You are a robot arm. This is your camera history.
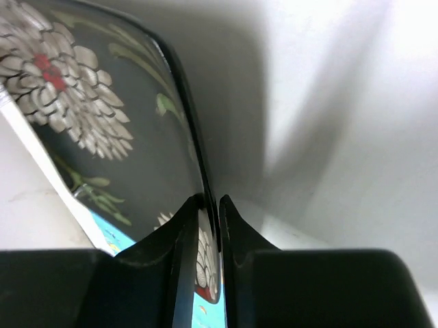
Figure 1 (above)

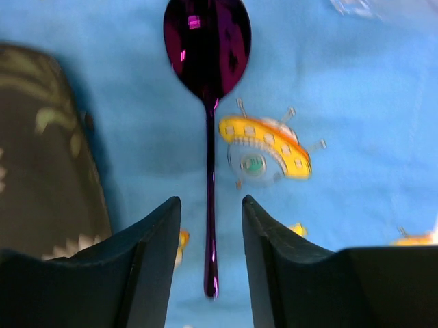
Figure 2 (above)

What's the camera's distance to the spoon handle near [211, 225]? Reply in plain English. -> About 7.3 in.
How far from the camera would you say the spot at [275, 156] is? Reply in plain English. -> About 6.3 in.
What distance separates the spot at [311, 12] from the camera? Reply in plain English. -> Roughly 5.0 in from the viewpoint.
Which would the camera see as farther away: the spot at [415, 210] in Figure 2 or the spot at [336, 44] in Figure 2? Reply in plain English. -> That would be the spot at [415, 210] in Figure 2.
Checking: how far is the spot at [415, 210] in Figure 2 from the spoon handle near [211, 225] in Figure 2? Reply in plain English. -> About 5.2 in, straight-line.
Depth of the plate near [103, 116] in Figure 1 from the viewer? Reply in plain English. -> Estimated at 6.3 in.
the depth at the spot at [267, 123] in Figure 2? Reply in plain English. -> Approximately 5.9 in.
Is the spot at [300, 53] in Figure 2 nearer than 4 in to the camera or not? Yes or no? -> no
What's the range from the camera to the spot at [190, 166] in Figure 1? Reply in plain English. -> The spot at [190, 166] in Figure 1 sits about 5.7 in away.
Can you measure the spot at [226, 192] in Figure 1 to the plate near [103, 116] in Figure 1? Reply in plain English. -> Estimated: 3.4 in.
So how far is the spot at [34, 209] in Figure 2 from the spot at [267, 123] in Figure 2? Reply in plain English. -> About 6.5 in, straight-line.
